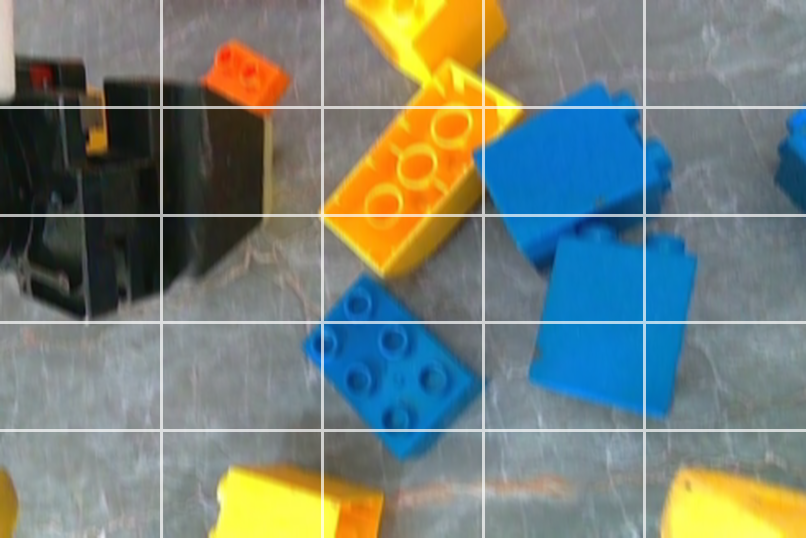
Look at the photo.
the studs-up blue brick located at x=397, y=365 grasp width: 32mm
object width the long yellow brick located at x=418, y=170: 36mm
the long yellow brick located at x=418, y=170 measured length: 64mm
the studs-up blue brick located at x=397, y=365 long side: 49mm
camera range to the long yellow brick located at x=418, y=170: 204mm
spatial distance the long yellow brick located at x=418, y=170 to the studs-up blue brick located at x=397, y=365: 62mm
